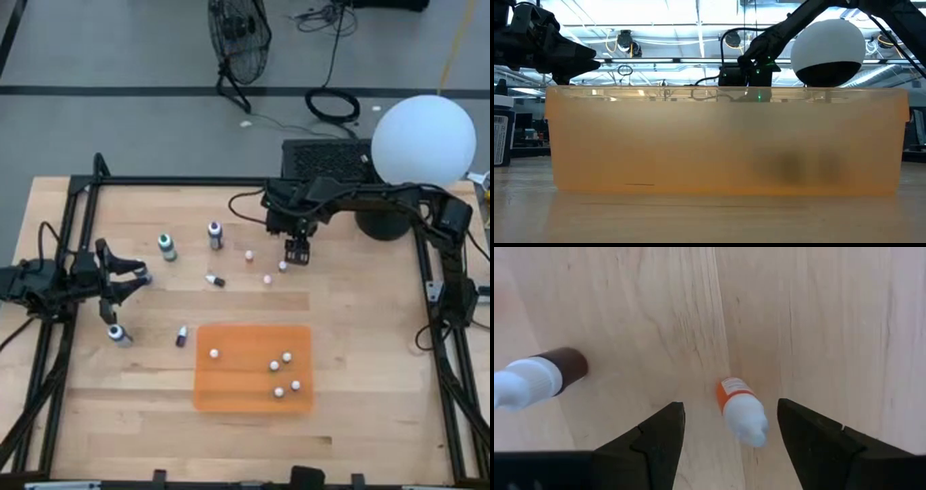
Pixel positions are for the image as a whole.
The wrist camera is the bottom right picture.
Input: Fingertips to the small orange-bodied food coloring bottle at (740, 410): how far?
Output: 2.5 centimeters
